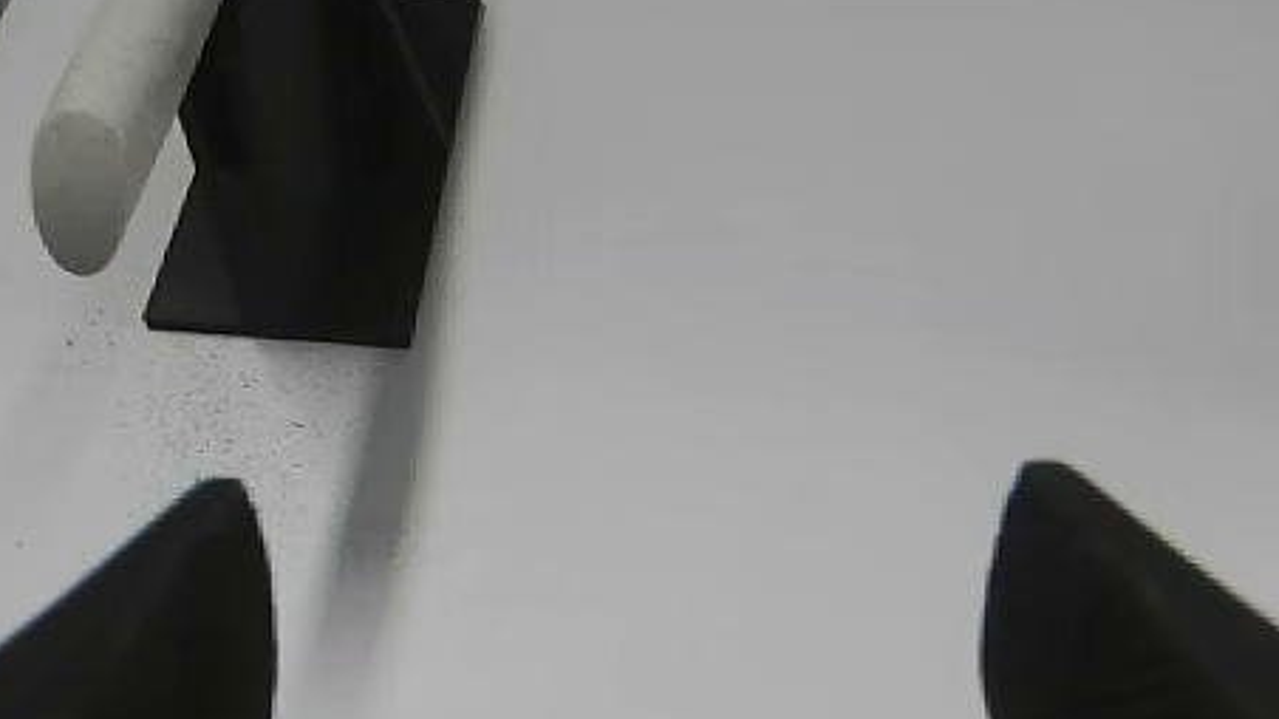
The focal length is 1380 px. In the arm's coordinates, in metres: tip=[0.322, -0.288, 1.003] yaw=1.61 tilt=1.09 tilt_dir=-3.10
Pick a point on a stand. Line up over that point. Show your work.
Stand: at (323, 91)
Going straight down, the gripper lands: below the picture
Error right in the picture: about -0.085 m
Error up in the picture: about 0.235 m
Picture right, in the arm's axes = (cos(yaw), sin(yaw)) = (cos(1.61), sin(1.61)) = (-0.039, 0.999)
Picture up, in the arm's axes = (-sin(yaw), cos(yaw)) = (-0.999, -0.039)
Move = error right * picture right + error up * picture up = -0.085 * (-0.039, 0.999) + 0.235 * (-0.999, -0.039) = (-0.231, -0.094) m
Goal = tip + move = (0.322, -0.288) + (-0.231, -0.094) = (0.091, -0.382) m
Distance to move = sqrt((-0.231)^2 + (-0.094)^2) = 0.249 m
Lined up to begin with (within 0.02 m)? 0.249 >= 0.02, so no
